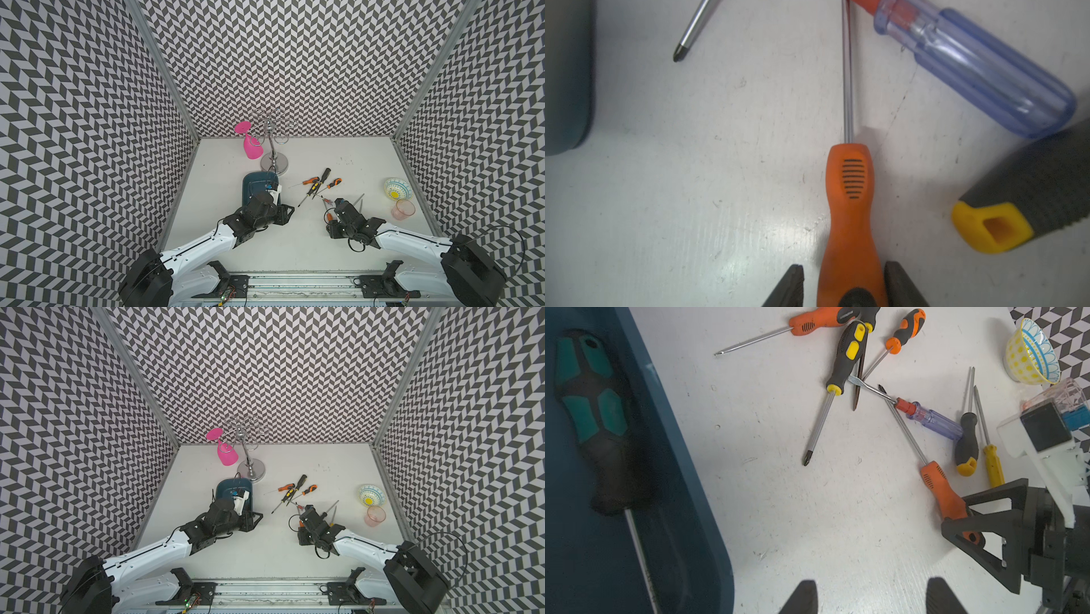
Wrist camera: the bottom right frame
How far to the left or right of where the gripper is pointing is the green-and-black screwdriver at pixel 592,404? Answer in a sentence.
The left-right offset of the green-and-black screwdriver at pixel 592,404 with respect to the end effector is 14.1 centimetres to the left.
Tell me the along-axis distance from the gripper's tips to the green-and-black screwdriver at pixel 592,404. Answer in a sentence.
The approach depth from the fingertips to the green-and-black screwdriver at pixel 592,404 is about 6.8 centimetres.
